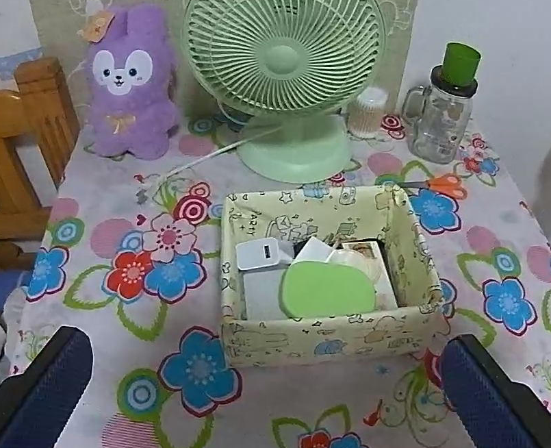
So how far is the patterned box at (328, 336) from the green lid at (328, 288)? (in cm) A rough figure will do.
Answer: 6 cm
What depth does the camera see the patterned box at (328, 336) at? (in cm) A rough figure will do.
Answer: 35 cm
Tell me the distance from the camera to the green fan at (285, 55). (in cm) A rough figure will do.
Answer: 40 cm
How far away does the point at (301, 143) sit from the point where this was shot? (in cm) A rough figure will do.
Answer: 61 cm
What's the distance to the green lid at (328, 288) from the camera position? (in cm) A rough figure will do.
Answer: 41 cm
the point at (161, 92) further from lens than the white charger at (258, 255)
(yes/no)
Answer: Yes
